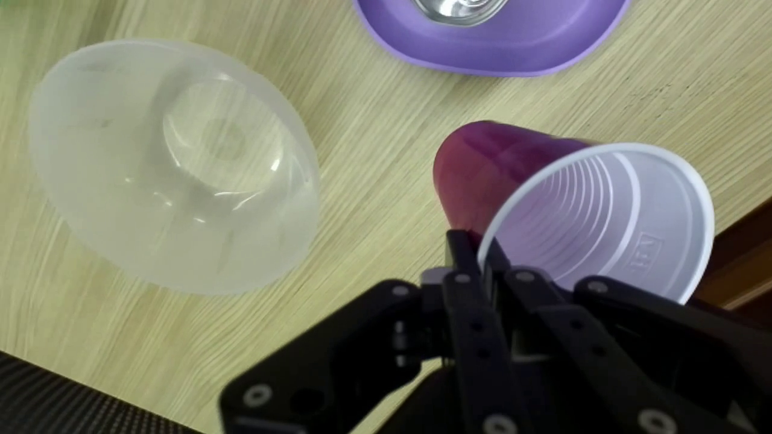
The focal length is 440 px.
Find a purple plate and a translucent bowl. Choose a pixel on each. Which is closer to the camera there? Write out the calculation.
Purple plate: at (543, 34), depth ≈ 31.5 cm
Translucent bowl: at (172, 148), depth ≈ 38.4 cm
Comparison: 31.5 < 38.4
Closer to the camera: purple plate
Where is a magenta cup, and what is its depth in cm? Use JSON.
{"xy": [591, 210], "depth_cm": 20.7}
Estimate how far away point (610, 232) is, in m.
0.197
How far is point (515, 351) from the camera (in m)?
0.125
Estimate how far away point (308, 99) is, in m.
0.359
